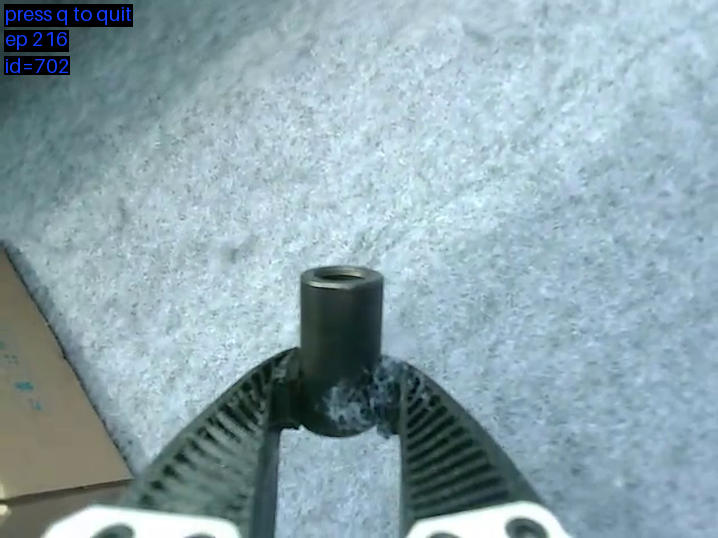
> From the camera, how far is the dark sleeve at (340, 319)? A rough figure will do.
0.11 metres
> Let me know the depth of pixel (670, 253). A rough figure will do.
0.16 metres
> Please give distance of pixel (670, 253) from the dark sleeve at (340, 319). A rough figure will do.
0.11 metres
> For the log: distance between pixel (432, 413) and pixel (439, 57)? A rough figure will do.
0.15 metres
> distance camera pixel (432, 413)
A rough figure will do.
0.10 metres
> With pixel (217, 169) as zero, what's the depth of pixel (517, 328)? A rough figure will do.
-0.06 metres
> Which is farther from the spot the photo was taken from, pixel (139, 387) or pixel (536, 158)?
Pixel (139, 387)
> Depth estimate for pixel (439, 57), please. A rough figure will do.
0.20 metres
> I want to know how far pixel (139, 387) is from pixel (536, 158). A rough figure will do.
0.17 metres
